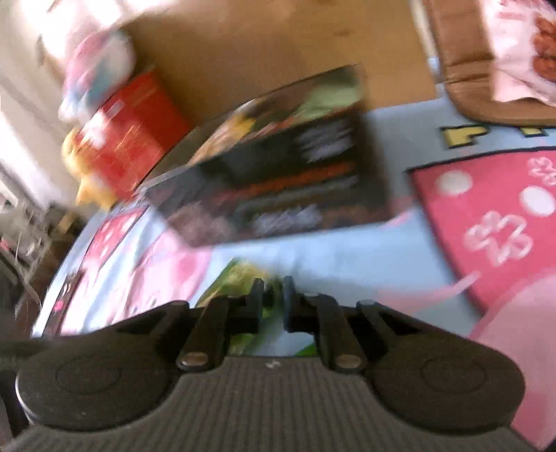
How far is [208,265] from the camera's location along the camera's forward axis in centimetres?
22.2

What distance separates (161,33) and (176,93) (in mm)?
123

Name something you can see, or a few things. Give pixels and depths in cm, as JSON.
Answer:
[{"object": "brown chair", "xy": [462, 52], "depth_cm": 21.6}]

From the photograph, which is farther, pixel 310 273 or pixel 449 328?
pixel 310 273

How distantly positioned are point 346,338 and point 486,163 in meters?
0.19

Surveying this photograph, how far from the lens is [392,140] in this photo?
0.23 m

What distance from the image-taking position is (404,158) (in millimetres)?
201

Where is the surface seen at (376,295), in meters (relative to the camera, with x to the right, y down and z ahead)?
(0.058, 0.040, 0.134)

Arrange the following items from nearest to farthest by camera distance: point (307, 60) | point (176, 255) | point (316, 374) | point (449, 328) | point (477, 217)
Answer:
point (316, 374) < point (449, 328) < point (477, 217) < point (176, 255) < point (307, 60)

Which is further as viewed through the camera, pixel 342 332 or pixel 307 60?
pixel 307 60

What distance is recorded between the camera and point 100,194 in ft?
1.68

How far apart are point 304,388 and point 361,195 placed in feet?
0.46

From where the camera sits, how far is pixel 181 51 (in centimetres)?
34.5

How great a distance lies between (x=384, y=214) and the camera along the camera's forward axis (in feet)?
0.55

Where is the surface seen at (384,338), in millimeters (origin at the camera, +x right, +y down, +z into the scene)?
(31, 31, 61)

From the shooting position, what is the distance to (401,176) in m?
0.19

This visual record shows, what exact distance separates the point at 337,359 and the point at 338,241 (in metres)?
0.12

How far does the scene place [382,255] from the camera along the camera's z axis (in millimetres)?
149
